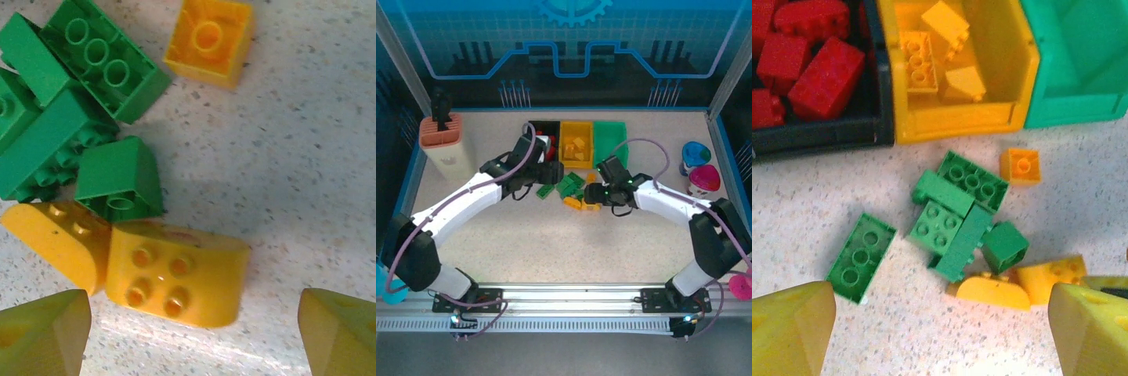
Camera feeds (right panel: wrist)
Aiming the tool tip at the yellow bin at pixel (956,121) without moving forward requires 12 millimeters right and 5 millimeters up.
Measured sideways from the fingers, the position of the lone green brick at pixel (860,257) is 63 millimeters left.
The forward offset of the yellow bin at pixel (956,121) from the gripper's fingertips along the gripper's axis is 190 millimeters.
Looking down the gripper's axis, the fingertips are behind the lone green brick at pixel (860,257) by 120 millimeters.
